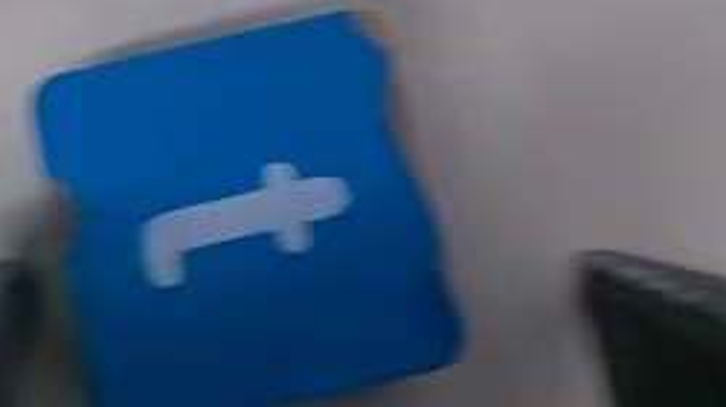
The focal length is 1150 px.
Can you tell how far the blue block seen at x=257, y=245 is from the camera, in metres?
0.099 metres
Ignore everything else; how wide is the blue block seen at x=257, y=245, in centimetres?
3.1 centimetres
